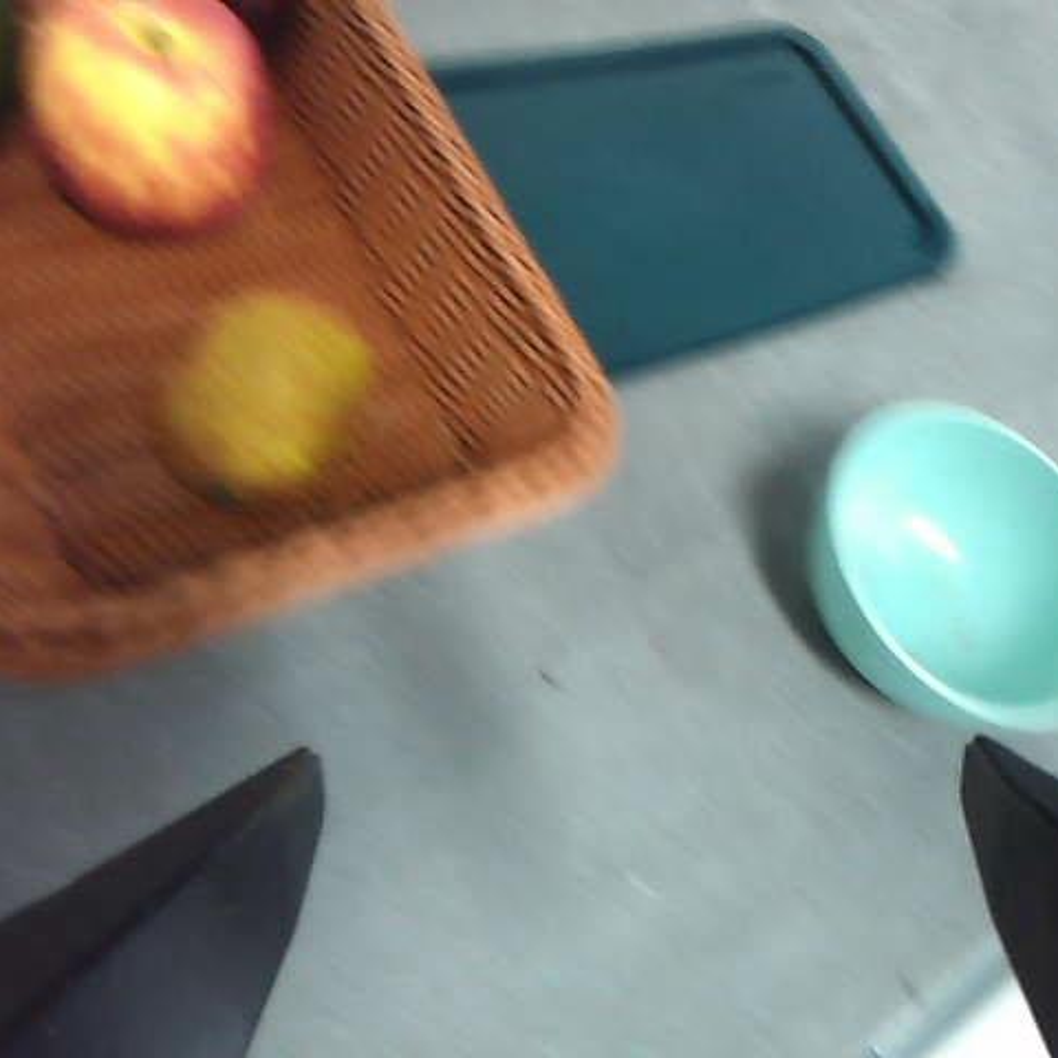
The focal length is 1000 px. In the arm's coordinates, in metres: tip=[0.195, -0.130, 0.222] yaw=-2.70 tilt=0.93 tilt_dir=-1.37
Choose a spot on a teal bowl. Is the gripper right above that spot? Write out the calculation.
Teal bowl: at (970, 589)
Going straight down, the gripper lands at: (438, 978)
Gap right in the picture ≈ 0.200 m
Gap up in the picture ≈ 0.152 m
Picture right, in the arm's axes = (cos(yaw), sin(yaw)) = (cos(-2.70), sin(-2.70)) = (-0.904, -0.427)
Picture up, in the arm's axes = (-sin(yaw), cos(yaw)) = (0.427, -0.904)
Move = gap right × picture right + gap up × picture up = 0.200 × (-0.904, -0.427) + 0.152 × (0.427, -0.904) = (-0.116, -0.223) m
New position = tip + move = (0.195, -0.130) + (-0.116, -0.223) = (0.079, -0.353) m
Length of the move = √((-0.116)² + (-0.223)²) = 0.251 m
Lined up (within 0.02 m)? 0.251 ≥ 0.02, so no
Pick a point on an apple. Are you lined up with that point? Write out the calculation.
Apple: at (148, 93)
Going straight down, the gripper lands at: (438, 978)
Gap right in the picture ≈ -0.119 m
Gap up in the picture ≈ 0.225 m
Picture right, in the arm's axes = (cos(yaw), sin(yaw)) = (cos(-2.70), sin(-2.70)) = (-0.904, -0.427)
Picture up, in the arm's axes = (-sin(yaw), cos(yaw)) = (0.427, -0.904)
Move = gap right × picture right + gap up × picture up = -0.119 × (-0.904, -0.427) + 0.225 × (0.427, -0.904) = (0.204, -0.153) m
New position = tip + move = (0.195, -0.130) + (0.204, -0.153) = (0.399, -0.283) m
Length of the move = √(0.204² + (-0.153)²) = 0.255 m
Lined up (within 0.02 m)? 0.255 ≥ 0.02, so no
